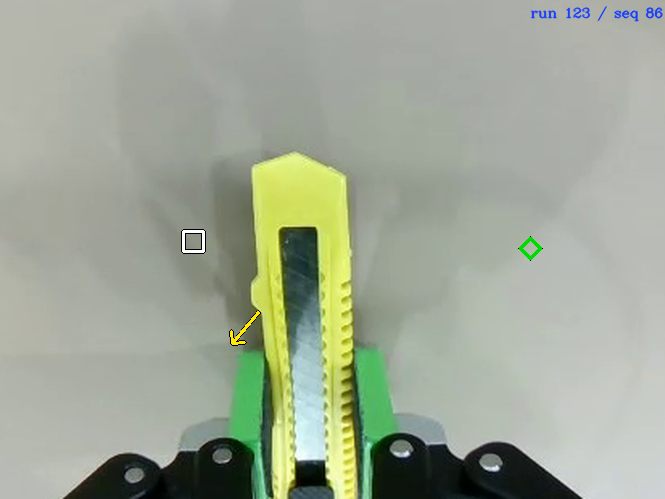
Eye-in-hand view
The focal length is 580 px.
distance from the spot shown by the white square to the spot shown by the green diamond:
93 millimetres
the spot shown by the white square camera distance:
151 millimetres
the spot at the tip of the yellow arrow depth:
160 millimetres
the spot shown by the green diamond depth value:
159 millimetres
